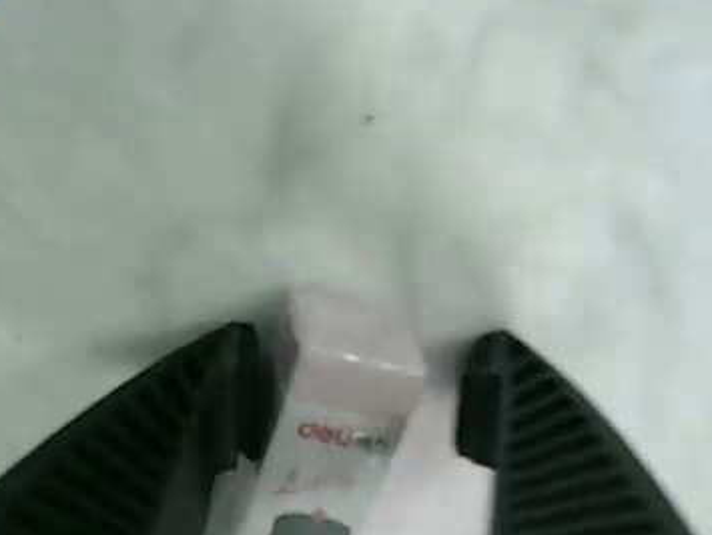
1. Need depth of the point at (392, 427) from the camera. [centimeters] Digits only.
12.8
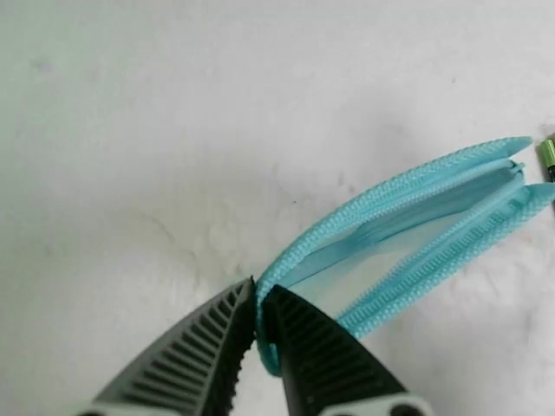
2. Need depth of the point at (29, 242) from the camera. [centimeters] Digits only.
33.0
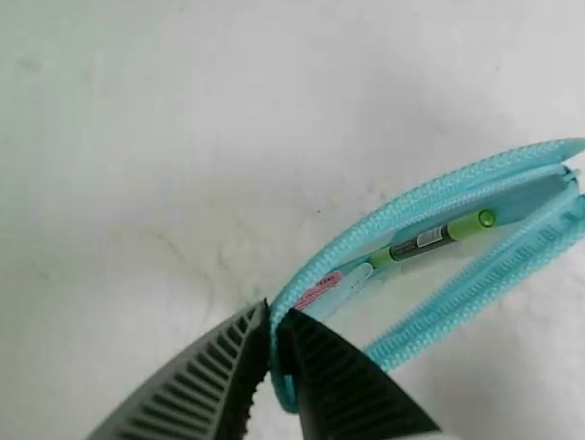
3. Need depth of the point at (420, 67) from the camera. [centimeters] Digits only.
34.9
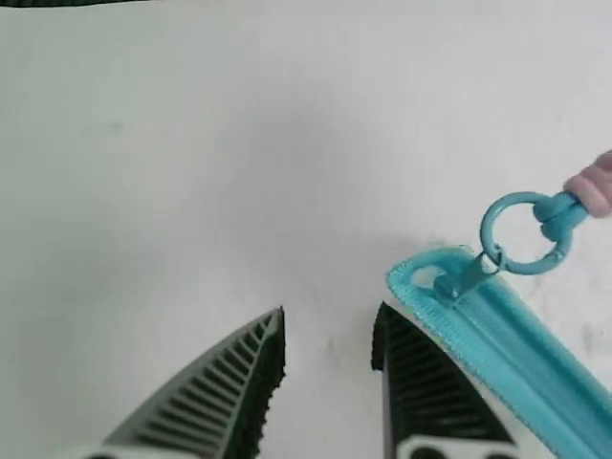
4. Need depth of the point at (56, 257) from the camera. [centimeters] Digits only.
37.0
